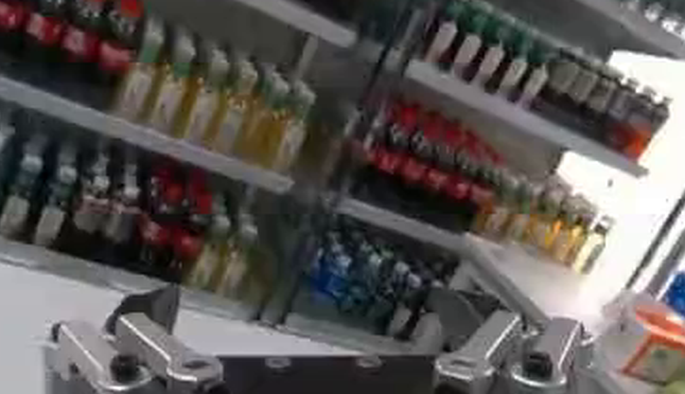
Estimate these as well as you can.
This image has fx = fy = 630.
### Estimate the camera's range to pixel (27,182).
about 1.21 metres

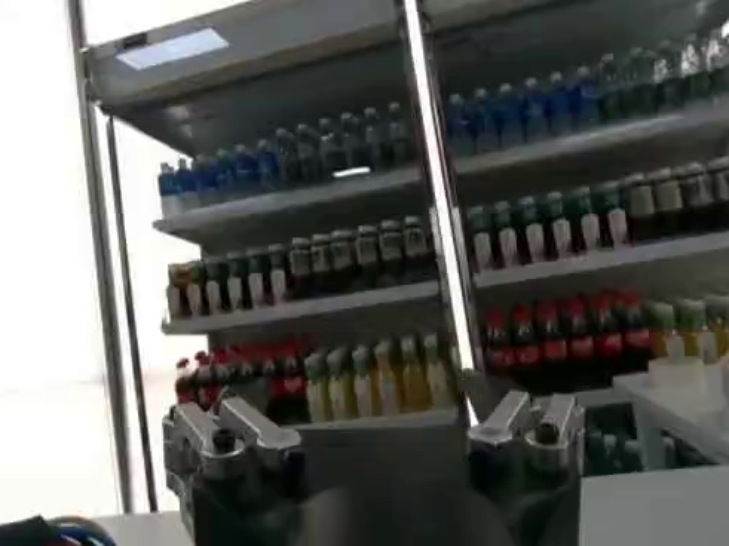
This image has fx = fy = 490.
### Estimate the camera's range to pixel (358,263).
about 1.49 metres

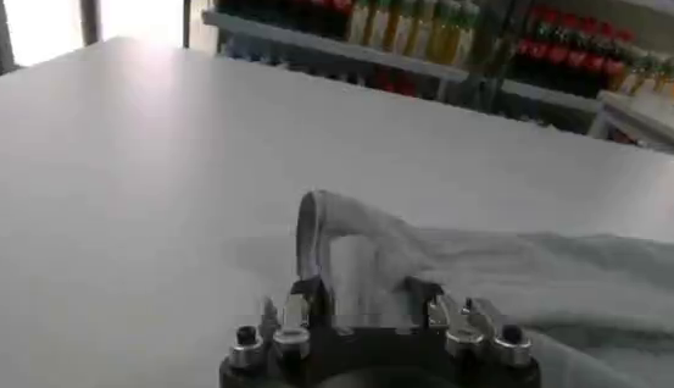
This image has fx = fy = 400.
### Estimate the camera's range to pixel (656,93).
about 1.41 metres

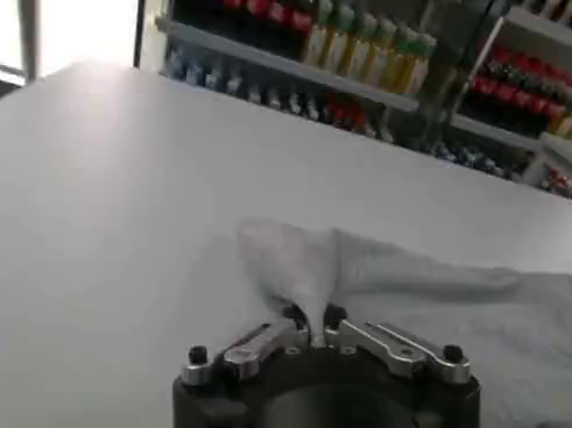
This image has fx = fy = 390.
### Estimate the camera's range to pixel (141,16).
about 1.08 metres

